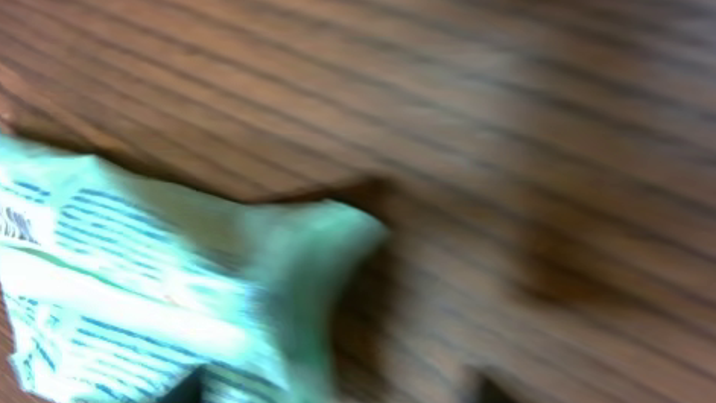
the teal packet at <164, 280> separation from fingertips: 6 centimeters
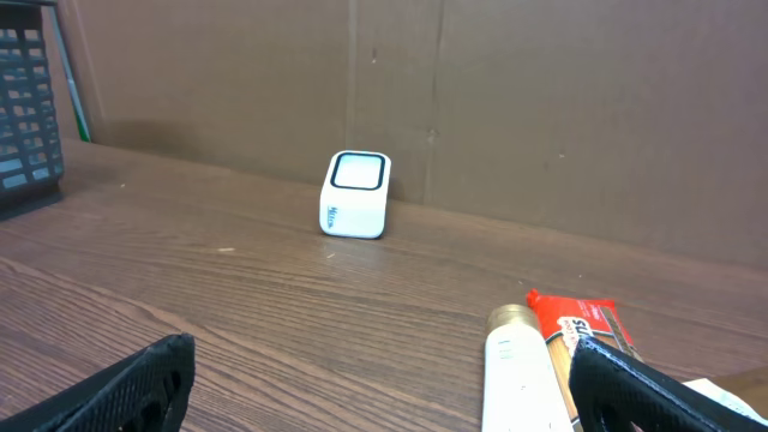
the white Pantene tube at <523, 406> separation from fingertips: 21 centimeters
